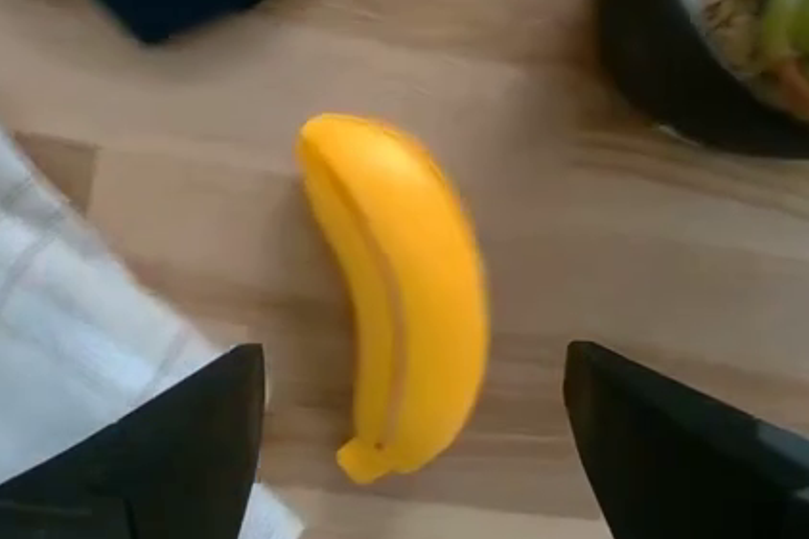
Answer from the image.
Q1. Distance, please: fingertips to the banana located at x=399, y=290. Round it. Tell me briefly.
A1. roughly 4 centimetres

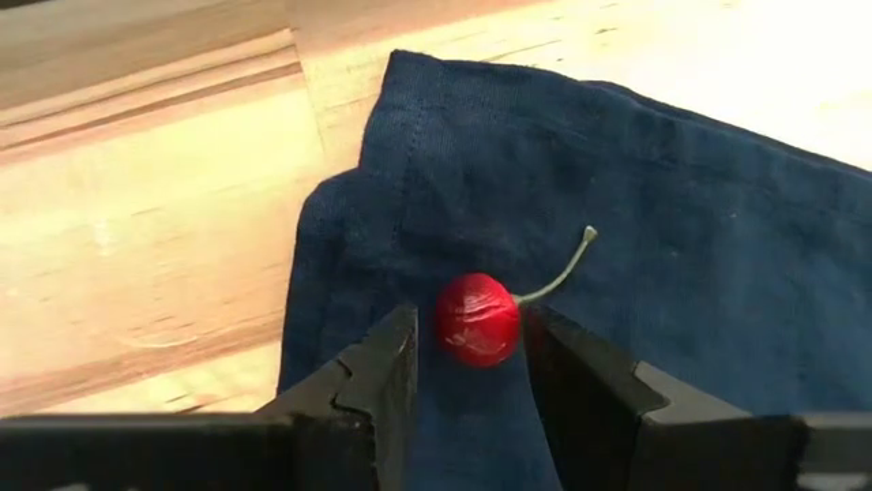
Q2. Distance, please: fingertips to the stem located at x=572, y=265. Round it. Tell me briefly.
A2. roughly 3 centimetres

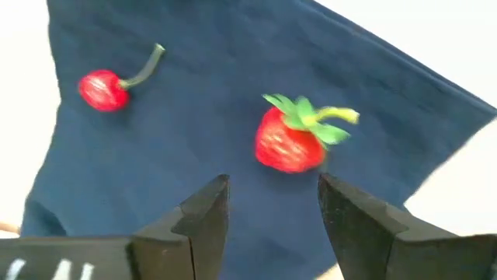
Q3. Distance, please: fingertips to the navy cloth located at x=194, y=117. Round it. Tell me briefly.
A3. roughly 7 centimetres

